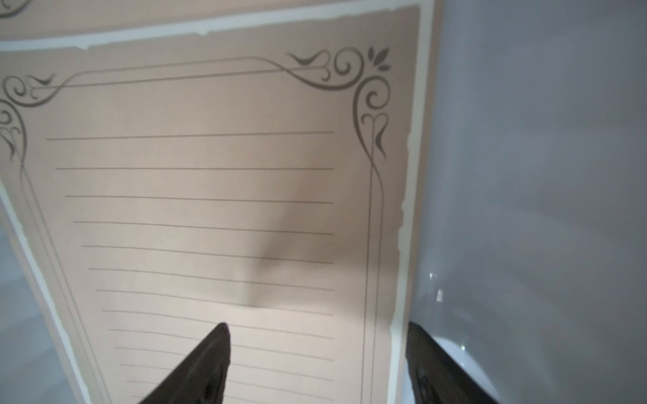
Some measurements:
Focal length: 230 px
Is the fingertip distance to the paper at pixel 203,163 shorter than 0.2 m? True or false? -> true
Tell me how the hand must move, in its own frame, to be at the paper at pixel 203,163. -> 0.045 m left, then 0.061 m up, then 0.023 m forward
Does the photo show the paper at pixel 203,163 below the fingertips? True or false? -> false
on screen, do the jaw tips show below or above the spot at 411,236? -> below
